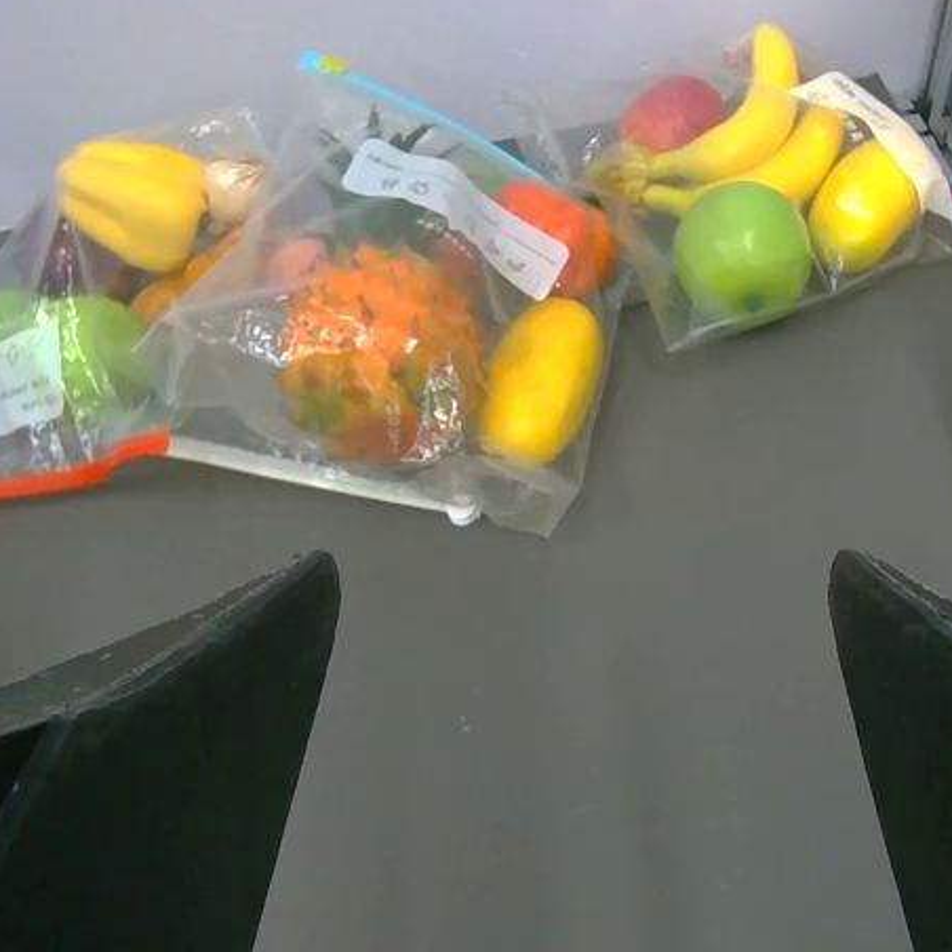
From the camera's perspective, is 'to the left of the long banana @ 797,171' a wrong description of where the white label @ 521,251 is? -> no
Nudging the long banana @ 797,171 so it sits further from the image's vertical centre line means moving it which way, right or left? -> right
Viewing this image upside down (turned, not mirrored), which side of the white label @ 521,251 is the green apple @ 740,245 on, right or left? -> left
